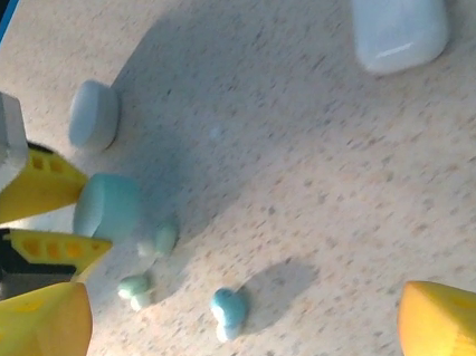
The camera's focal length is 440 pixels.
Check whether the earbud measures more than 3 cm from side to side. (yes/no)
No
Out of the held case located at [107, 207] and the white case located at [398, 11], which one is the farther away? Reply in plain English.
The farther one is the held case.
